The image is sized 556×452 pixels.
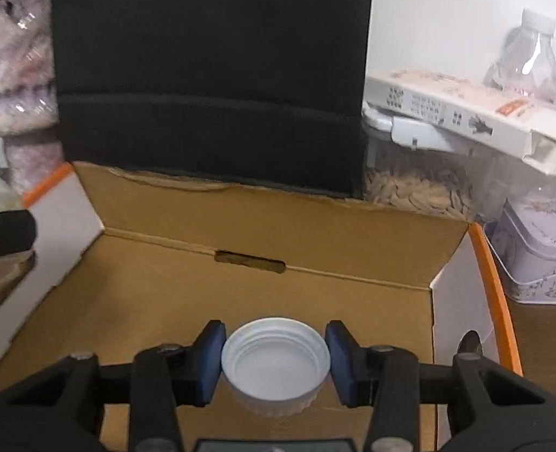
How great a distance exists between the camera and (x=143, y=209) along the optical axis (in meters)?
0.321

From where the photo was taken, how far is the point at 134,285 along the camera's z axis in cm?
29.5

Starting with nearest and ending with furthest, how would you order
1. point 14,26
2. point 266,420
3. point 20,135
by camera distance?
point 266,420 < point 14,26 < point 20,135

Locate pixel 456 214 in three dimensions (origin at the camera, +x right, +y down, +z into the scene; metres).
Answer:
(0.143, -0.009, 0.300)

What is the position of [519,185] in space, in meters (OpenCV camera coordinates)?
(0.221, -0.039, 0.320)

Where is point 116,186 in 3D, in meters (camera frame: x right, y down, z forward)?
(-0.134, -0.033, 0.314)

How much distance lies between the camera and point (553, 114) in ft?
0.779

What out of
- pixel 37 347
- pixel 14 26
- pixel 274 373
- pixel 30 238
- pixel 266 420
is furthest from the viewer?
pixel 14 26

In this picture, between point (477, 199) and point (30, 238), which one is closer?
point (30, 238)

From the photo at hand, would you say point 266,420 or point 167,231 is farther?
point 167,231

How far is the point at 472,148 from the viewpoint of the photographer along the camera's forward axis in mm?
258

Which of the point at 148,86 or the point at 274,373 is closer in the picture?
the point at 274,373

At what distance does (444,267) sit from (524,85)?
0.185m

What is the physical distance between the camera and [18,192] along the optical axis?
36.5 centimetres

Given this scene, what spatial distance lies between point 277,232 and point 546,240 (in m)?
0.214

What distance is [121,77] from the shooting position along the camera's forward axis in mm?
282

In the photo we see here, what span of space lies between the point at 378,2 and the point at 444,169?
164mm

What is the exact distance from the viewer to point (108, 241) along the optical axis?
1.100 feet

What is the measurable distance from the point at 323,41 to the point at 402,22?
136 millimetres

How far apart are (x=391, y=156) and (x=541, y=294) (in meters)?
0.176

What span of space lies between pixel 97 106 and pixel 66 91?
36 mm

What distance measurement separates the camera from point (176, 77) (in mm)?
275

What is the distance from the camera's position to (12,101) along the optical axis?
0.295 meters
